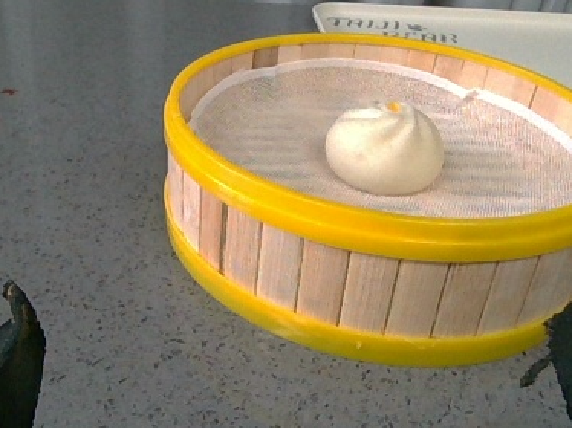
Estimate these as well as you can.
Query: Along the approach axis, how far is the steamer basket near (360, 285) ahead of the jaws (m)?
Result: 0.100 m
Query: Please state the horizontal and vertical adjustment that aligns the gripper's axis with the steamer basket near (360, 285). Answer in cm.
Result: Right 3.6 cm, then down 6.7 cm
